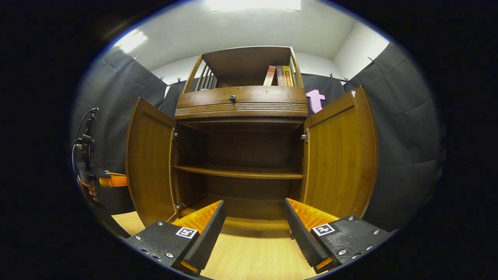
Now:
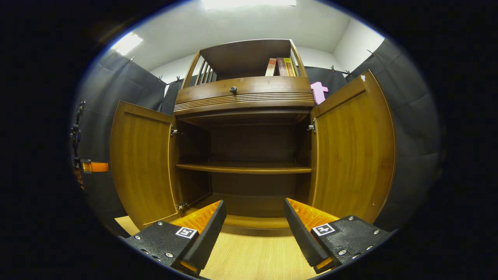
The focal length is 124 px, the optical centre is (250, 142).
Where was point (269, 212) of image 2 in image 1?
[262, 214]
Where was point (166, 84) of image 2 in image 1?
[167, 85]
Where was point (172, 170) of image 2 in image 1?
[172, 171]
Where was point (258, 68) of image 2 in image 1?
[257, 74]
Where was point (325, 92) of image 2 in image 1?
[322, 100]
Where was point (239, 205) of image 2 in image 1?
[234, 207]
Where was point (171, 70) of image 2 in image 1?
[172, 71]
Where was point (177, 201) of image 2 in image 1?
[175, 201]
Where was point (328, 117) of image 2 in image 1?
[319, 128]
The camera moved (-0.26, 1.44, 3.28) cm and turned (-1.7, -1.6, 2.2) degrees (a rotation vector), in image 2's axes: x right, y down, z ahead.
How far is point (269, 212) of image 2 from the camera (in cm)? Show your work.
Match in image 1: (262, 214)
Lens distortion: too large to triangulate
Depth ~ 56.9 cm
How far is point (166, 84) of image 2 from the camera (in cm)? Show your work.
Match in image 1: (167, 85)
Lens distortion: too large to triangulate
Depth ~ 103.9 cm
